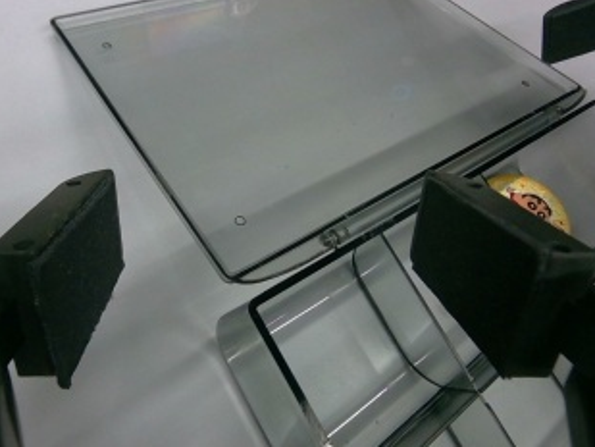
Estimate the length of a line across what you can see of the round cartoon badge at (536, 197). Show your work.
Real size ≈ 3.5 cm
Edge pixels: (497, 175), (567, 216)
Size in pixels = √((567 − 497)² + (216 − 175)²) = 81 px
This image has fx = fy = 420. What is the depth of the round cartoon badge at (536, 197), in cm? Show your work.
Distance from the camera = focal length × real size / size in pixels = 420 × 3.5 / 81 = 18.1 cm
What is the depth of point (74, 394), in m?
0.122
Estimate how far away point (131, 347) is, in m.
0.131
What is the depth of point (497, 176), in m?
0.193
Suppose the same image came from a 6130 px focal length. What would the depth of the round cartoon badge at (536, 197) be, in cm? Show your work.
Distance from the camera = focal length × real size / size in pixels = 6130 × 3.5 / 81 = 264.9 cm
